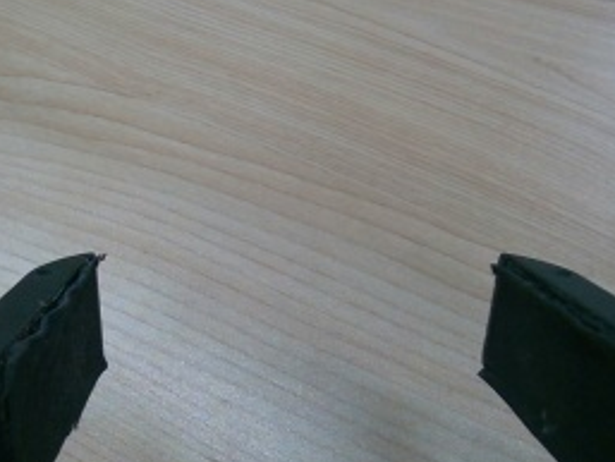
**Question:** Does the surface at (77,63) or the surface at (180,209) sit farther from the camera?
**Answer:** I'd go with the surface at (77,63).

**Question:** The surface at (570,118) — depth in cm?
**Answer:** About 20.4 cm.

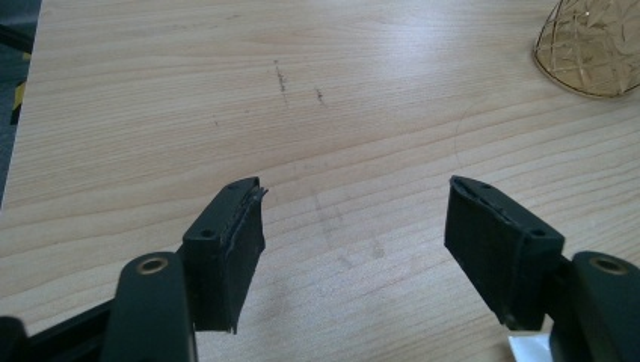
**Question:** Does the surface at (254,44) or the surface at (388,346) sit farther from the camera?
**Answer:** I'd go with the surface at (254,44).

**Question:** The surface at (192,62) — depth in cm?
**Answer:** About 21.2 cm.

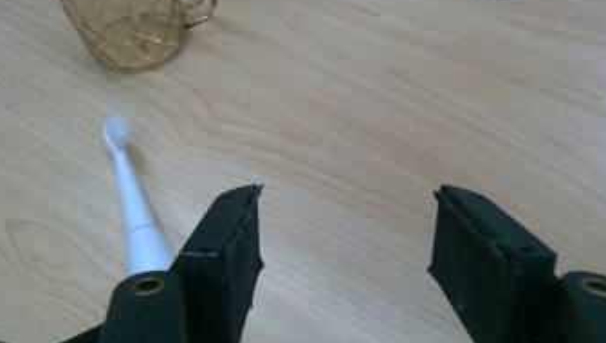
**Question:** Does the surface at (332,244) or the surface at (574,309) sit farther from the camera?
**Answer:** I'd go with the surface at (332,244).

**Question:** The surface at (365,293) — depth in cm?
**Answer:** About 19.3 cm.

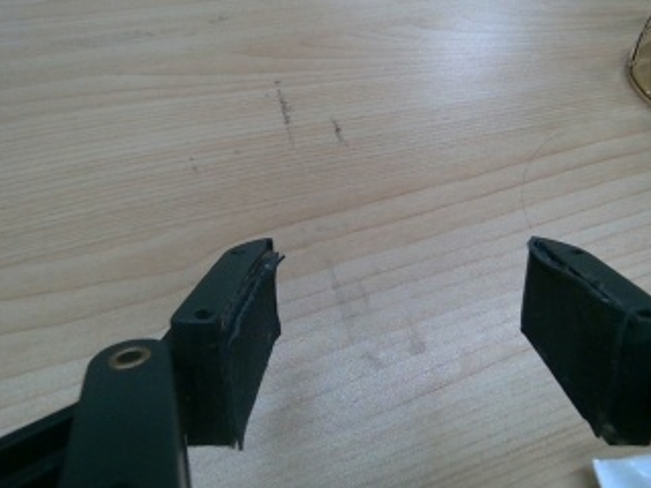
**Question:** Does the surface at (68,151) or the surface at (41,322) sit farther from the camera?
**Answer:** I'd go with the surface at (68,151).

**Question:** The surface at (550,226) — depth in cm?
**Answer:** About 17.2 cm.

